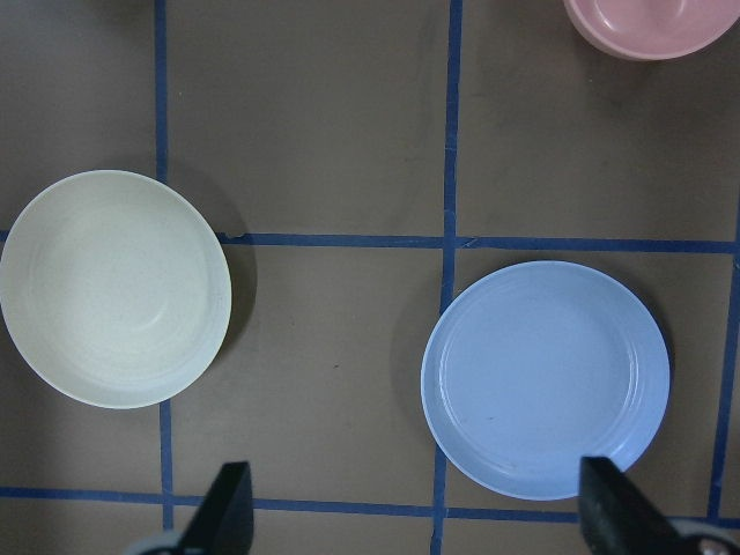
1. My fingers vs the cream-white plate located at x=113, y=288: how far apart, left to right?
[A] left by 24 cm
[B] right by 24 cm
[A] left by 24 cm
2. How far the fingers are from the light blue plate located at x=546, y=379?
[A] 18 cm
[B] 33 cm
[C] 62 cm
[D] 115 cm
[B] 33 cm
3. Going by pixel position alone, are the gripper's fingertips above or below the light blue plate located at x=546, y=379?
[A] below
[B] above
[A] below
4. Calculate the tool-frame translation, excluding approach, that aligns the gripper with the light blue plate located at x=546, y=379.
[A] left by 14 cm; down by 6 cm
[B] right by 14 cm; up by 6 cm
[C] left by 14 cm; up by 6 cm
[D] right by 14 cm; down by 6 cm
[D] right by 14 cm; down by 6 cm
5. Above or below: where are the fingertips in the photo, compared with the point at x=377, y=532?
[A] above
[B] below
[A] above
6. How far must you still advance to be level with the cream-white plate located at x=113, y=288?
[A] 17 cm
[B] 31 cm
[B] 31 cm
